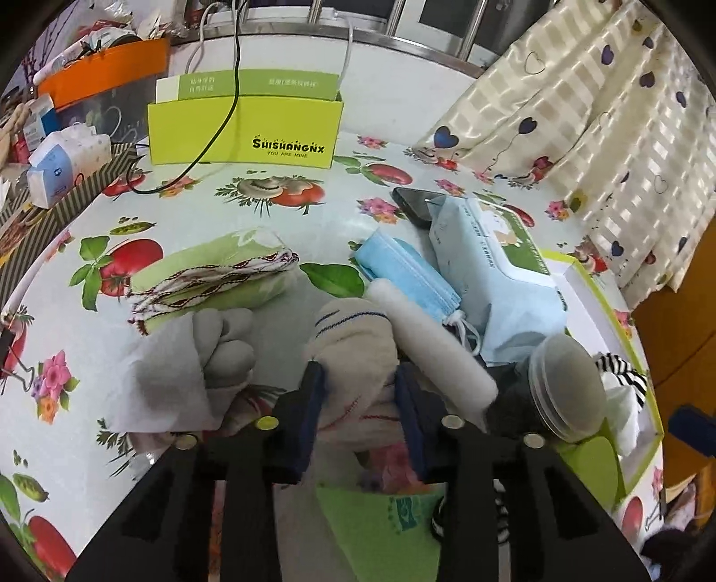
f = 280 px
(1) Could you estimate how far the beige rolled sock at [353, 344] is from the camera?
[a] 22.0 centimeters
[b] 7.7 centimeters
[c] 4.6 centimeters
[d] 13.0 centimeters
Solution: [d] 13.0 centimeters
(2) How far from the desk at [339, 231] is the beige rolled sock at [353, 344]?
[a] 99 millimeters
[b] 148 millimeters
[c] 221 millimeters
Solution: [b] 148 millimeters
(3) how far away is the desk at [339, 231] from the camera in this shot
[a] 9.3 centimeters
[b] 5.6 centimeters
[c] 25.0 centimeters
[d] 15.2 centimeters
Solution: [c] 25.0 centimeters
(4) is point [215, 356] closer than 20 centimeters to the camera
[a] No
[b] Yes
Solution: [b] Yes
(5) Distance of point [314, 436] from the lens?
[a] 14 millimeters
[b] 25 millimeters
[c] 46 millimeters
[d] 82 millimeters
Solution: [d] 82 millimeters
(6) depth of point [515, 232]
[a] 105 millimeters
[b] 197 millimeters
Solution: [b] 197 millimeters
